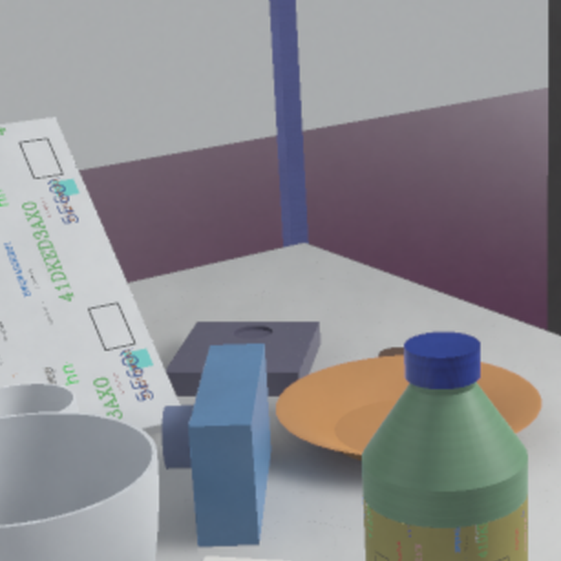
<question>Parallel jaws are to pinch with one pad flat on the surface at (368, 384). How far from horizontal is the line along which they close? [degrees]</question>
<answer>63°</answer>
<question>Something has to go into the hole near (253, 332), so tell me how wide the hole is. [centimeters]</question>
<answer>3 cm</answer>
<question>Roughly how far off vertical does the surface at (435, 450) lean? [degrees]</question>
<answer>34°</answer>
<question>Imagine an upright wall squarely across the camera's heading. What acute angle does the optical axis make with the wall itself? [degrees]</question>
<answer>73°</answer>
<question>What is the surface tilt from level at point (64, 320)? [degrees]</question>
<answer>40°</answer>
